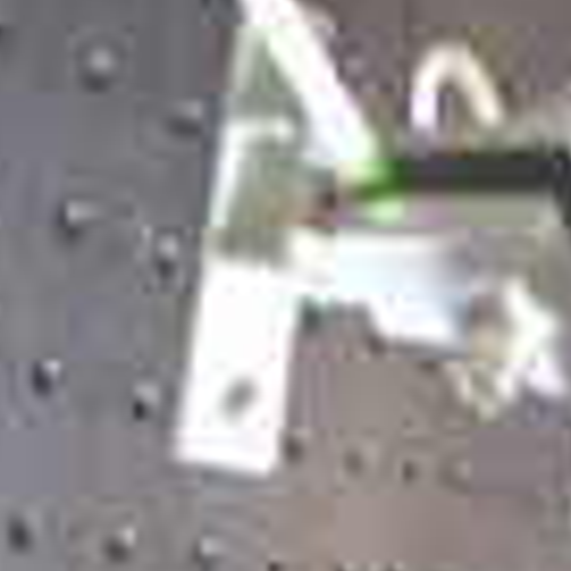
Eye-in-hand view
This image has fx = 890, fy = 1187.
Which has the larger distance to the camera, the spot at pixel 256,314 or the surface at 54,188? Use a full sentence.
Of the spot at pixel 256,314 and the surface at 54,188, the more distant from the viewpoint is the spot at pixel 256,314.
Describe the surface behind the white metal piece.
It is a dark, greyish-brown panel covered in rows of small holes.
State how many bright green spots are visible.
There is one bright green spot.
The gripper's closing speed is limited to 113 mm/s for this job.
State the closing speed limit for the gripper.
The gripper's closing speed limit is 113 mm/s.
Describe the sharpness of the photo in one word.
Blurry
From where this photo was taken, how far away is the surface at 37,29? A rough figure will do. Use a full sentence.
The camera sees the surface at 37,29 at a depth of 0.17 m.
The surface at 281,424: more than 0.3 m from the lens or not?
no
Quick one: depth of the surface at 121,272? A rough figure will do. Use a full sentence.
The distance from the camera to the surface at 121,272 is 0.19 m.
